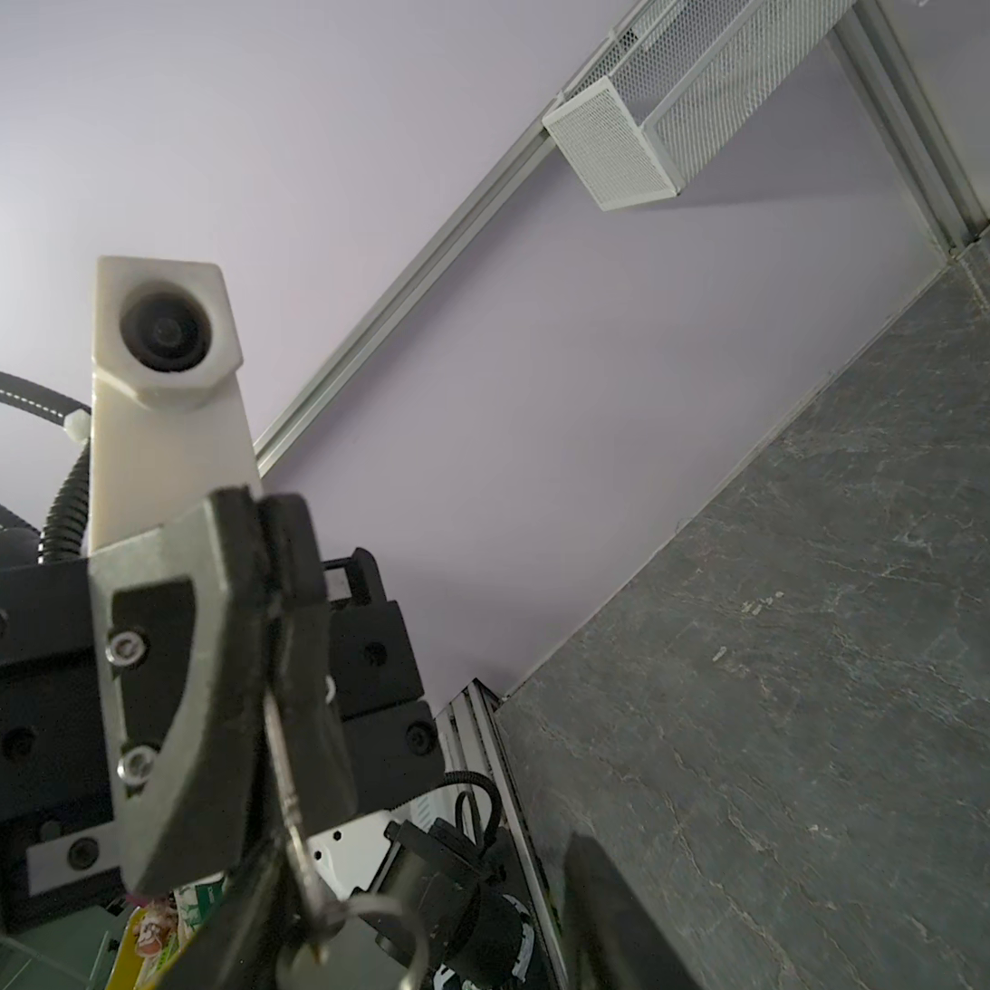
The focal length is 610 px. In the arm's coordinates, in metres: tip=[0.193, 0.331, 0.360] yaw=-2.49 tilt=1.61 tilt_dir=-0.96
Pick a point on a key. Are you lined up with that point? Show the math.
Key: at (287, 800)
Going straight down, the gripper lands at: (418, 871)
Gap right in the image ≈ -0.003 m
Gap up in the image ≈ 0.000 m
Image right, in the arm's axes = (cos(yaw), sin(yaw)) = (cos(-2.49), sin(-2.49)) = (-0.795, -0.606)
Image up, in the arm's axes = (-sin(yaw), cos(yaw)) = (0.606, -0.795)
Move = gap right × image right + gap up × image up = -0.003 × (-0.795, -0.606) + 0.000 × (0.606, -0.795) = (0.002, 0.002) m
Goal = tip + move = (0.193, 0.331) + (0.002, 0.002) = (0.195, 0.333) m
Distance to move = √(0.002² + 0.002²) = 0.003 m
Lined up (within 0.02 m)? 0.003 < 0.02, so yes
